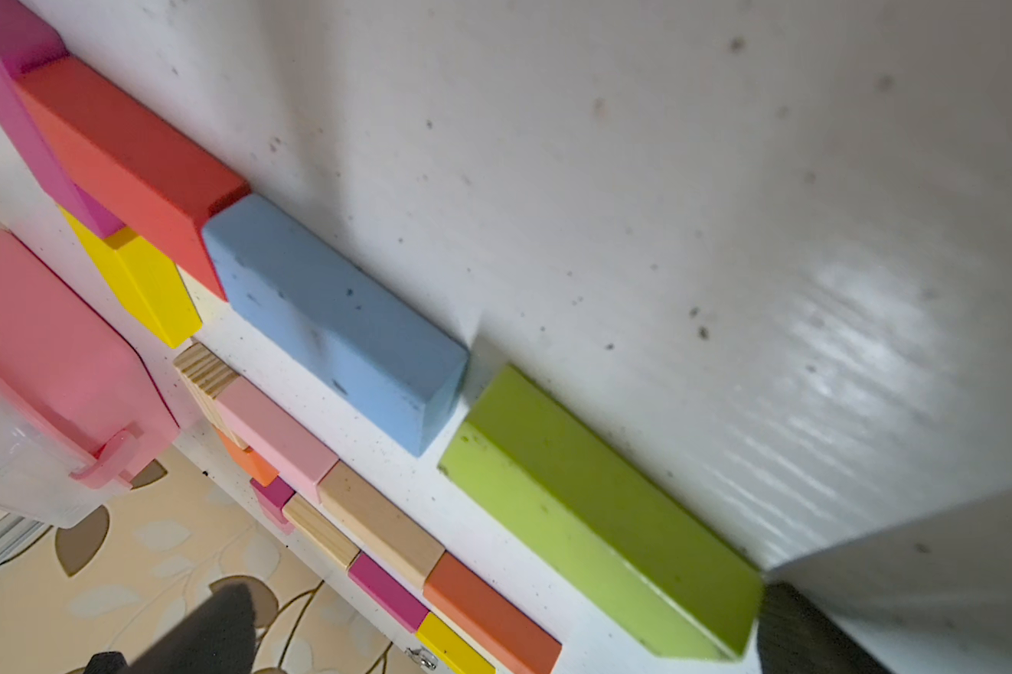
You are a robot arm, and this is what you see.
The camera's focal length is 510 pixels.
<question>How long is the green block located at (576,502) in reality?</question>
<answer>2.3 in</answer>
<question>How much distance separates the camera from the green block located at (576,502)?</question>
<answer>3.5 in</answer>
<question>When you look at this picture and think about how far things are from the camera, which would you say is nearer, the yellow block located at (448,646) or the blue block located at (300,291)?</question>
<answer>the blue block</answer>
